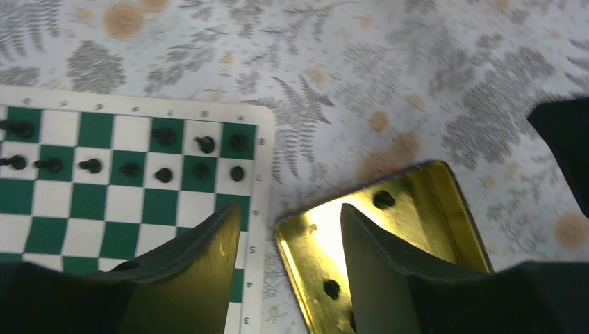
### left or right for the yellow-gold square tin tray at (428, 218)
right

### Along the gripper's pointing direction, how far is the fingertip plane from the black pawn at (15, 161)?
about 11.6 centimetres

### In the approach direction, what's the distance between the fingertips and the yellow-gold square tin tray at (428, 218)?
about 7.9 centimetres

### Should the TCP slide left or right to align with the black pawn at (15, 161)?
left

